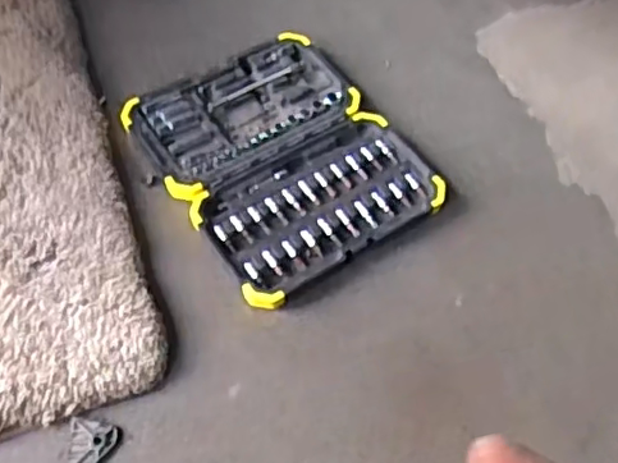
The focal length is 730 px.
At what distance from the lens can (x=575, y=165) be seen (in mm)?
891

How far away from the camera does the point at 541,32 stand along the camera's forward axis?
1.05 metres

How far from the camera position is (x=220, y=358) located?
733 millimetres

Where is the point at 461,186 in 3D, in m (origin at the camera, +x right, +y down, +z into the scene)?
(0.179, -0.054, 0.864)

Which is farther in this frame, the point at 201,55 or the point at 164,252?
the point at 201,55

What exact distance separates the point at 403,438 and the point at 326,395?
0.08m

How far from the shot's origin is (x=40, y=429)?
2.245ft

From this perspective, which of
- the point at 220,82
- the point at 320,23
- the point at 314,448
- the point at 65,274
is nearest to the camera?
the point at 314,448

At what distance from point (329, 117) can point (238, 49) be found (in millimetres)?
191

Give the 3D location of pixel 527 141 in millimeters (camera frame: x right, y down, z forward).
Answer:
(272, -112, 910)

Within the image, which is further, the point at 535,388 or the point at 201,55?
the point at 201,55

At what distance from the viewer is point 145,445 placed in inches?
26.82

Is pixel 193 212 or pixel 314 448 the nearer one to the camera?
pixel 314 448

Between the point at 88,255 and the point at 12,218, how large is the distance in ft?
0.33

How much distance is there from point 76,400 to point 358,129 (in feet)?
1.45

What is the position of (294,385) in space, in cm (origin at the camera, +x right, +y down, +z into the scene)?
(-1.4, 15.2, 72.2)

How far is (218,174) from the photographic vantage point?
83.2cm

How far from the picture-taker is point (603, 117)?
3.084ft

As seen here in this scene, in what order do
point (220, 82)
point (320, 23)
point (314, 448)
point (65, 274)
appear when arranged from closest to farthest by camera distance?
1. point (314, 448)
2. point (65, 274)
3. point (220, 82)
4. point (320, 23)

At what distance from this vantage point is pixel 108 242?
778 millimetres

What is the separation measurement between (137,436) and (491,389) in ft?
1.13

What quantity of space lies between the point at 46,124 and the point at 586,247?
2.096ft

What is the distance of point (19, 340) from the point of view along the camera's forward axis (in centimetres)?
71.6
